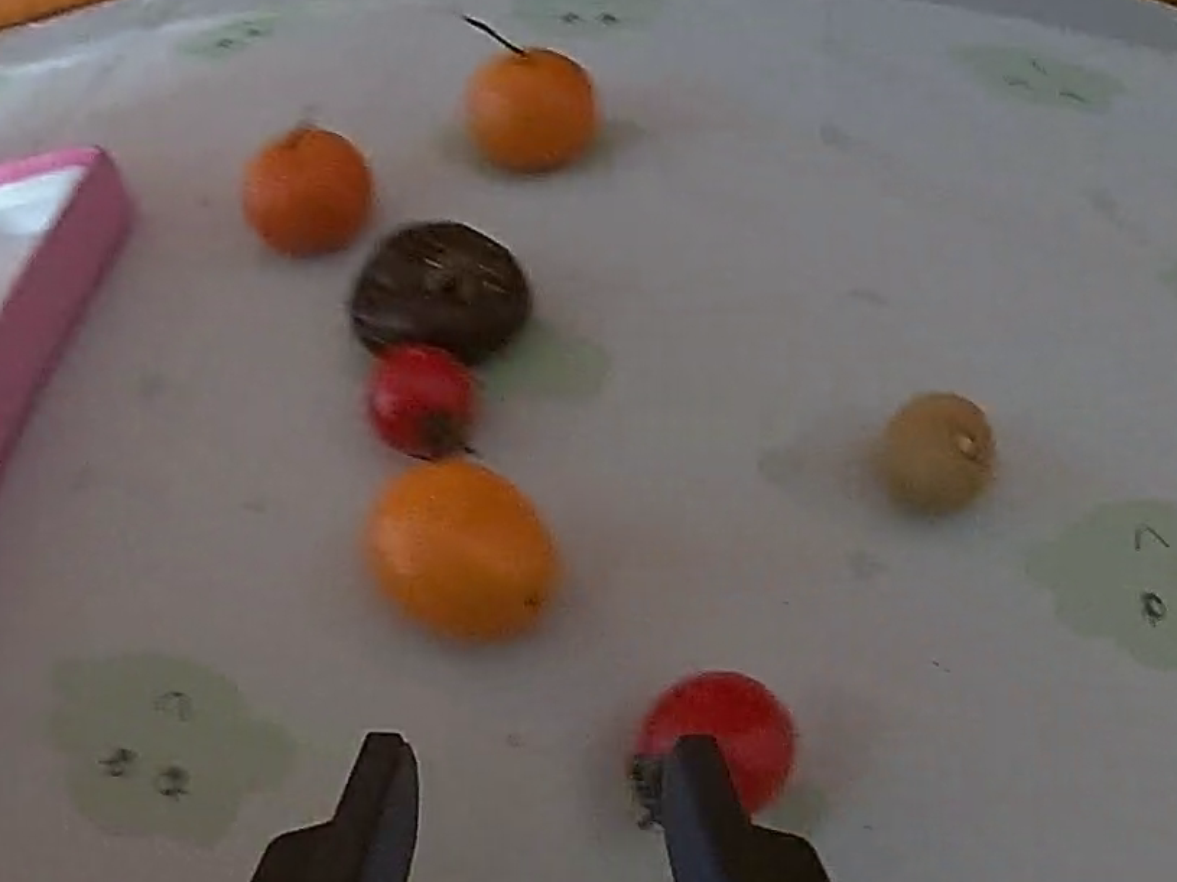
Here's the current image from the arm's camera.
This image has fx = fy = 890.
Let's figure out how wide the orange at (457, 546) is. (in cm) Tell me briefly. The width across the orange at (457, 546) works out to 3.9 centimetres.
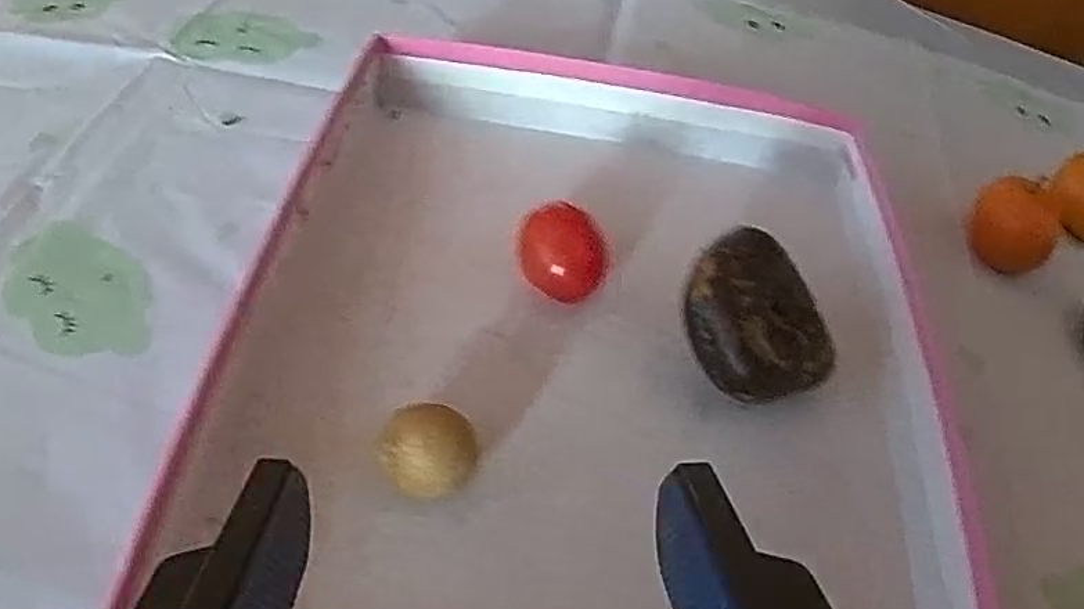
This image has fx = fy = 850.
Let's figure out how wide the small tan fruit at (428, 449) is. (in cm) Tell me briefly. The width across the small tan fruit at (428, 449) works out to 2.3 centimetres.
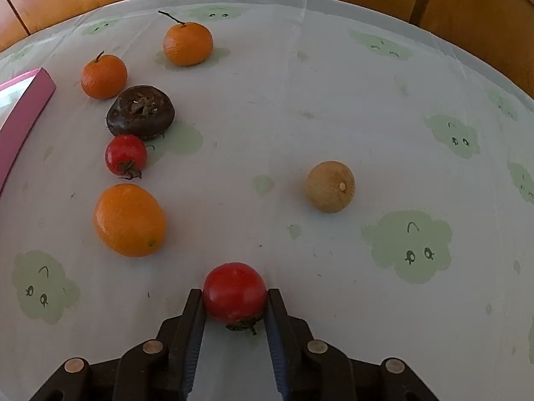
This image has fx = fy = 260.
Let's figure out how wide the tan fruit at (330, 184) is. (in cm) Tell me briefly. The width across the tan fruit at (330, 184) works out to 2.5 centimetres.
